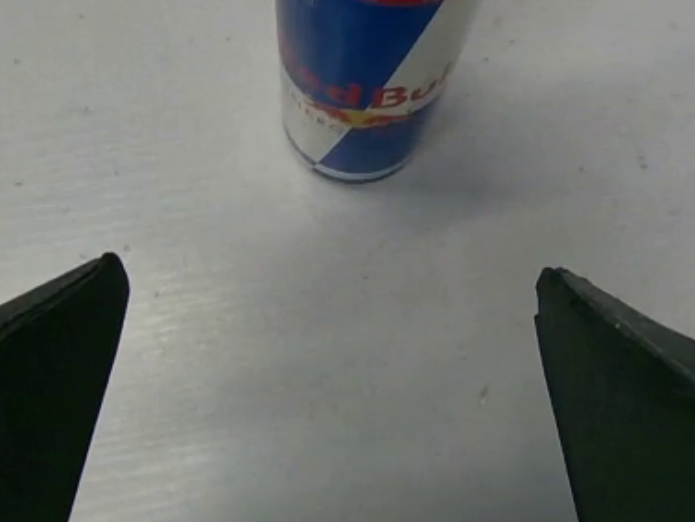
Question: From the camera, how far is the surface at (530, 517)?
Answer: Its depth is about 24.5 centimeters.

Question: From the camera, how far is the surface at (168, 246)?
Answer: Its depth is about 25.5 centimeters.

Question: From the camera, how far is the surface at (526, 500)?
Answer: Its depth is about 24.6 centimeters.

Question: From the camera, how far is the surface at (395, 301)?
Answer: Its depth is about 25.6 centimeters.

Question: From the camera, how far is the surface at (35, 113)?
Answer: Its depth is about 26.2 centimeters.

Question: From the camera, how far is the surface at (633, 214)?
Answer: Its depth is about 26.8 centimeters.

